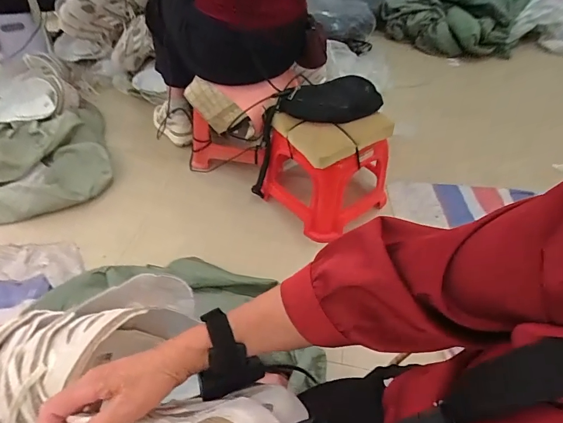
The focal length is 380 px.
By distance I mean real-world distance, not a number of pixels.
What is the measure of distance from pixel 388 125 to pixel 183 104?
0.723 m

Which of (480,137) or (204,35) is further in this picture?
(480,137)

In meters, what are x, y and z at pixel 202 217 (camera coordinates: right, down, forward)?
(-0.265, 0.019, 1.283)

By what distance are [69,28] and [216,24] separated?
0.865 metres

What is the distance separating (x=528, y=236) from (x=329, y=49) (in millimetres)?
1453

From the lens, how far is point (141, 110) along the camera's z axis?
155.2 centimetres

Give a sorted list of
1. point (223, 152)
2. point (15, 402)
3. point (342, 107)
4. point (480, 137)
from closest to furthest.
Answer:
1. point (15, 402)
2. point (342, 107)
3. point (223, 152)
4. point (480, 137)

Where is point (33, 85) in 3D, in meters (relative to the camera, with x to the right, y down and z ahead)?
(-0.946, -0.483, 1.452)

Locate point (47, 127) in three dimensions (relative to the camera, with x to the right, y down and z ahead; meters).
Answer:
(-0.855, -0.306, 1.391)

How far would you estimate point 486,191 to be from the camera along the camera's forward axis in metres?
1.274

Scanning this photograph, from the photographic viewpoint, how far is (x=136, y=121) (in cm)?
151.0

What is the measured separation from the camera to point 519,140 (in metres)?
1.450

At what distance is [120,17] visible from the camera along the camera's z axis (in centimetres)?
145.4

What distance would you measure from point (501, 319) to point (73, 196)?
118.2 centimetres

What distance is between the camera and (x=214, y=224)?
4.231 ft

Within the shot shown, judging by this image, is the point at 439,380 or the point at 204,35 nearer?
the point at 439,380

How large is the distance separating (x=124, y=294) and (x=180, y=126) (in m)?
0.944

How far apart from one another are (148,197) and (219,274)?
1.604 ft

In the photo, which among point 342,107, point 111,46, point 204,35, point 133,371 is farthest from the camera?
point 111,46

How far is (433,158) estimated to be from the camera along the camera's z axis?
1.396 m

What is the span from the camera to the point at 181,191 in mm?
1260

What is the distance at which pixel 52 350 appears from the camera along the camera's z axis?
0.424m

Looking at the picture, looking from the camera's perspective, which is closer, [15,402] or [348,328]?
[348,328]
